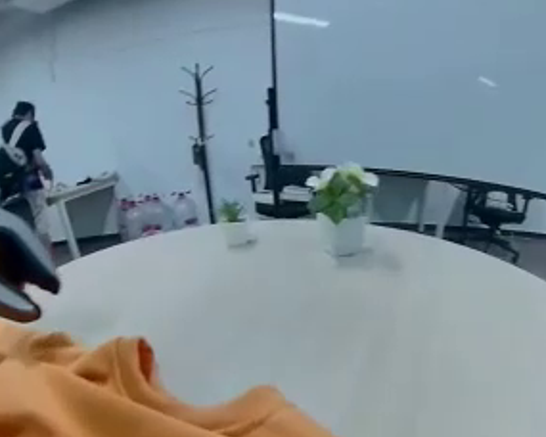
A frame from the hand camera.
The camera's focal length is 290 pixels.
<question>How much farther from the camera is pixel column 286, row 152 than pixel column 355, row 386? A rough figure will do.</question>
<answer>~104 cm.</answer>
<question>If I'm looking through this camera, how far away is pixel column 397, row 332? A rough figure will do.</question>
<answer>~26 cm.</answer>
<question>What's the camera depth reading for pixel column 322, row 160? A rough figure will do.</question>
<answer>~116 cm.</answer>
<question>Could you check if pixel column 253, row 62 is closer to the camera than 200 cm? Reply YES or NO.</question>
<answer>NO.</answer>
